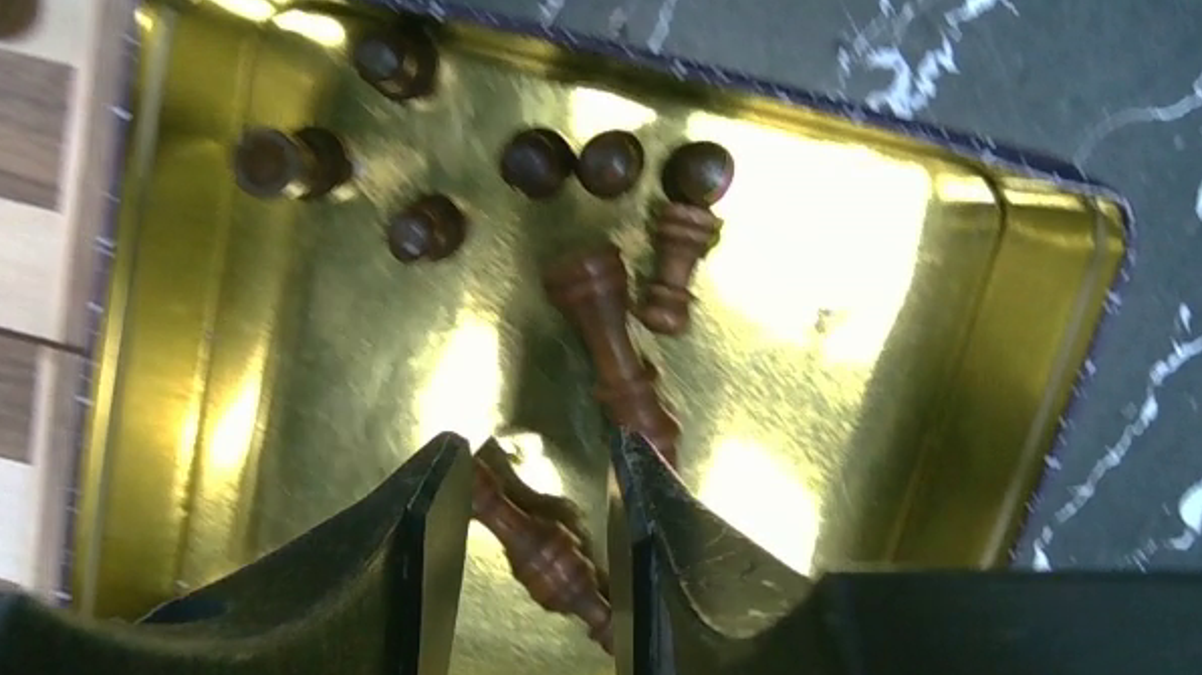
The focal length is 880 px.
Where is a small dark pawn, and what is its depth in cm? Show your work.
Position in the image: (698, 168)
Edge pixels: (697, 142), (697, 206)
Apparent span = 206 - 142 = 64 px
Actual span ≈ 1.2 cm
Depth = focal length · actual span / apparent span = 880 · 1.2 / 64 = 16.5 cm
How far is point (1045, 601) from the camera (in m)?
0.03
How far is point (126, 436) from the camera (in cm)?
17.0
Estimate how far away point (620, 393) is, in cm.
18.8
